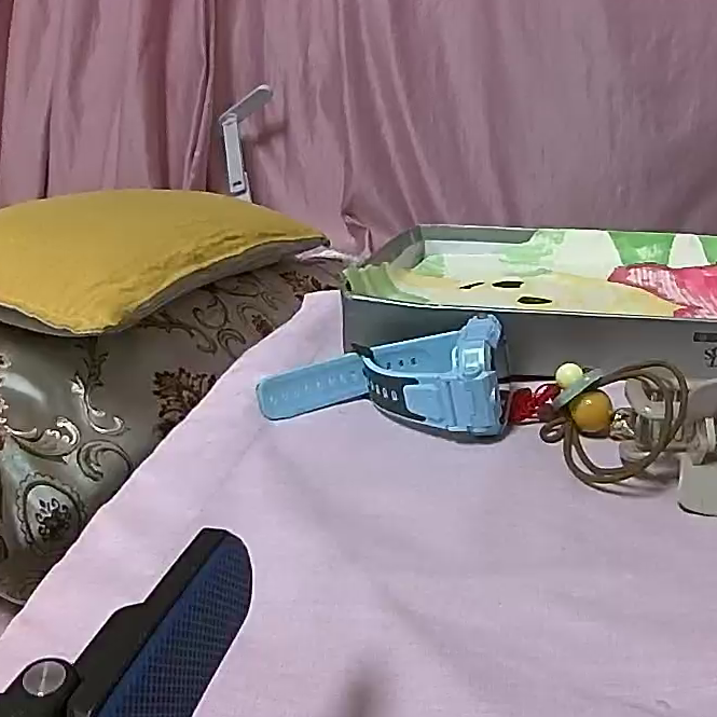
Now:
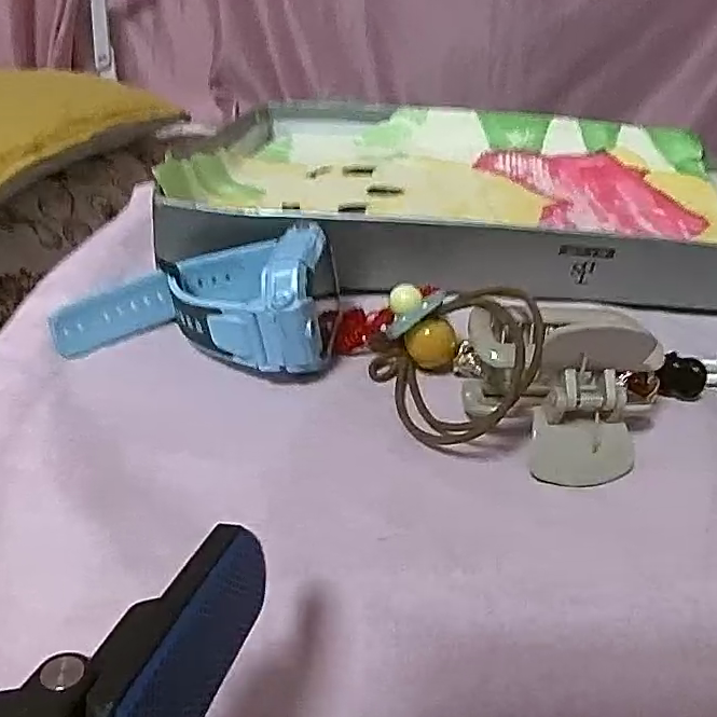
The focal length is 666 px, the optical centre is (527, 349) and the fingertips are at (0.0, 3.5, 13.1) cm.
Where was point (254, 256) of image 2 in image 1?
[438, 343]
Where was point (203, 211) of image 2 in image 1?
[391, 304]
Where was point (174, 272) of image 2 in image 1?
[367, 353]
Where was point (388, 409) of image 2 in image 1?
[558, 462]
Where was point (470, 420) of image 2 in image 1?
[627, 465]
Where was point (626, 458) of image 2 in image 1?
out of view
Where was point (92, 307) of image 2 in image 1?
[294, 380]
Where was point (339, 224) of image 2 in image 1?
[512, 316]
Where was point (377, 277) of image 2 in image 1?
[540, 365]
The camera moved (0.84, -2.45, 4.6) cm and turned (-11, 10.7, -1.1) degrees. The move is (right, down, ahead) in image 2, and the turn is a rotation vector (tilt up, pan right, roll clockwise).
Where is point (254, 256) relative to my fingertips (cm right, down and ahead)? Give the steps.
In image 1: (438, 343)
Lens distortion: too large to triangulate
Estimated depth ≈ 23.2 cm
Right of the camera ≈ -10.2 cm
Down from the camera ≈ -3.5 cm
Offset = (right, down, depth) - fingertips = (-10.2, -3.5, 23.2) - (0.0, 3.5, 13.1) = (-10.2, -7.0, 10.1) cm
Would the fingertips close on that exact spot? no
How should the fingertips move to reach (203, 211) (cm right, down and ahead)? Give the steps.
In image 1: (391, 304)
Lens distortion: too large to triangulate
Estimated depth ≈ 23.2 cm
Right of the camera ≈ -12.6 cm
Down from the camera ≈ -5.3 cm
Offset = (right, down, depth) - fingertips = (-12.6, -5.3, 23.2) - (0.0, 3.5, 13.1) = (-12.6, -8.8, 10.1) cm
Would the fingertips close on that exact spot? no
